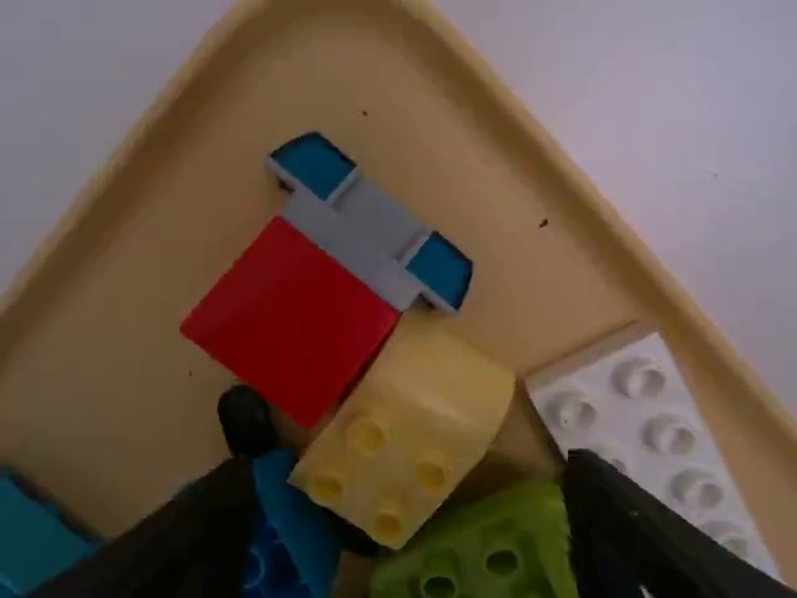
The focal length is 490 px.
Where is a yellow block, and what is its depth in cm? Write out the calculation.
Pixel: (416, 416)
Opposite edges: (345, 518), (472, 347)
Size in pixels = √((472 - 345)² + (518 - 347)²) = 213 px
Actual size ≈ 4.9 cm
Depth = focal length · actual size / size in pixels = 490 · 4.9 / 213 = 11.3 cm
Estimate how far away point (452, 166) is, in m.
0.108
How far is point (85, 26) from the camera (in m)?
0.110
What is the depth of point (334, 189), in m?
0.097
